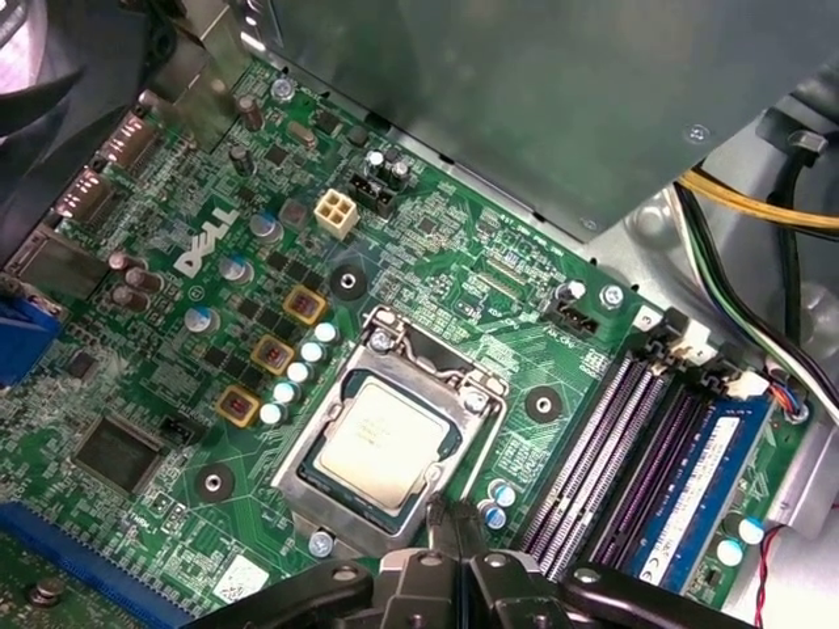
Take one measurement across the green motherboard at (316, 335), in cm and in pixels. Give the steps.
Physical span: about 15.9 cm
Edges: (158, 590), (425, 162)
Span in the image = sqrt((425 - 158)^2 + (590 - 162)^2) = 504 px
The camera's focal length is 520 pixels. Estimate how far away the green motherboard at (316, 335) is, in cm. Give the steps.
Depth = focal length * physical span / span in the image = 520 * 15.9 / 504 = 16.4 cm
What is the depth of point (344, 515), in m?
0.156
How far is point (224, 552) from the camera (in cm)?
15.5
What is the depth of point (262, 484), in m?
0.159
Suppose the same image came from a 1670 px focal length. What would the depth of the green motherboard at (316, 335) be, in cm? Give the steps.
Depth = focal length * physical span / span in the image = 1670 * 15.9 / 504 = 52.7 cm
